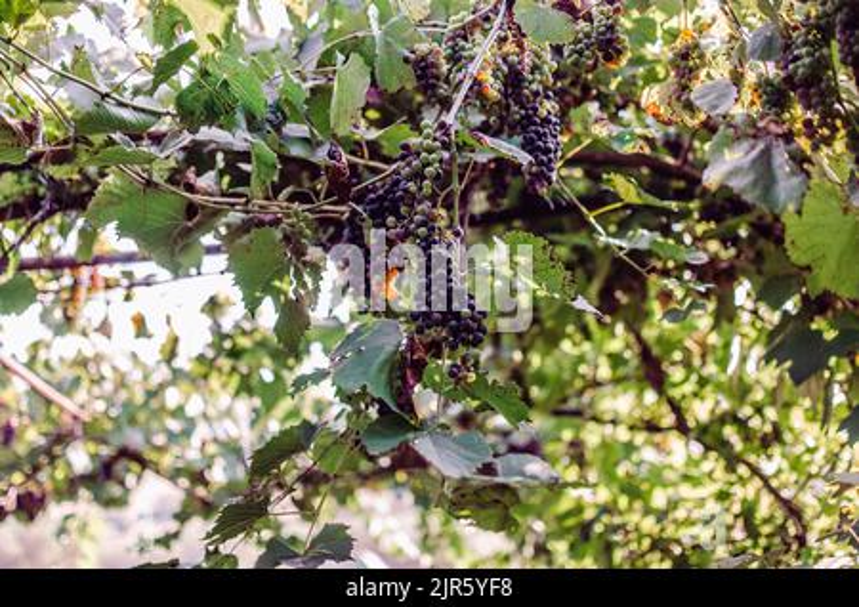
How far is the leaf with serrated edge at (369, 359) from where the picture was taken?
[1] 0.9 metres
[2] 1.2 metres
[3] 0.4 metres
[4] 0.6 metres
=> [2]
which one is more distant the vine leaf at (151, 222) or the ripe grape bunch at (428, 231)
[1] the ripe grape bunch
[2] the vine leaf
=> [2]
Guess the length of the ripe grape bunch at (428, 231).
[1] 0.2 metres
[2] 0.1 metres
=> [1]
